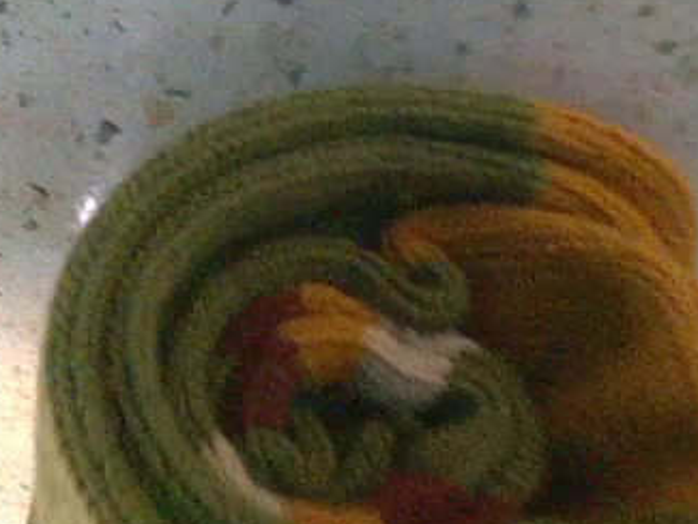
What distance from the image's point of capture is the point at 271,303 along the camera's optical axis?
8.0 cm

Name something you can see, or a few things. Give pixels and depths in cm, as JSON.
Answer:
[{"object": "olive-green sock", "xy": [385, 383], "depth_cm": 8.3}]

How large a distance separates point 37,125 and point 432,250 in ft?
0.15

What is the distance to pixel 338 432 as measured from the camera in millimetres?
82

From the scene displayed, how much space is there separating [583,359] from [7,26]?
0.07 m

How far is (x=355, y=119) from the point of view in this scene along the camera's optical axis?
8.4cm

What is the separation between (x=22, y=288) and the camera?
0.11 meters

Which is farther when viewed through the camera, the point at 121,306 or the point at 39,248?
the point at 39,248

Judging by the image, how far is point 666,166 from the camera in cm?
9.3

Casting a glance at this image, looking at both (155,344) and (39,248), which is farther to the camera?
(39,248)

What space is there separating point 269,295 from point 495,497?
0.03 meters

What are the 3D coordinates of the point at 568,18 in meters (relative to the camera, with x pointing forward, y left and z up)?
(0.087, -0.023, 0.026)

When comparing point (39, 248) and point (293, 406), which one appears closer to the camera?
point (293, 406)

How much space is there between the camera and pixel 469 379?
84 millimetres

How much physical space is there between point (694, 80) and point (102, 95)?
66 millimetres

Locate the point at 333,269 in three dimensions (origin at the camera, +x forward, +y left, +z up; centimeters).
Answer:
(8.4, 0.1, -0.1)

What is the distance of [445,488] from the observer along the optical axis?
78 mm

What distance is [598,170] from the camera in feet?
0.29
